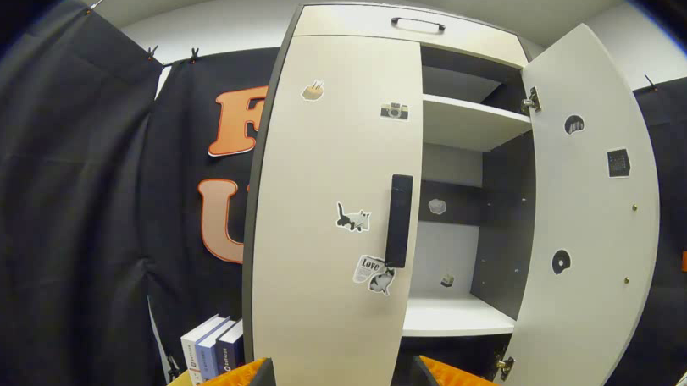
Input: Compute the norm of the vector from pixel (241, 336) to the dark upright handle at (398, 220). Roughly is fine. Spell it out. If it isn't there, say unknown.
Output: Sixteen inches.
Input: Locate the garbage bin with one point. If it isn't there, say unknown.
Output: unknown
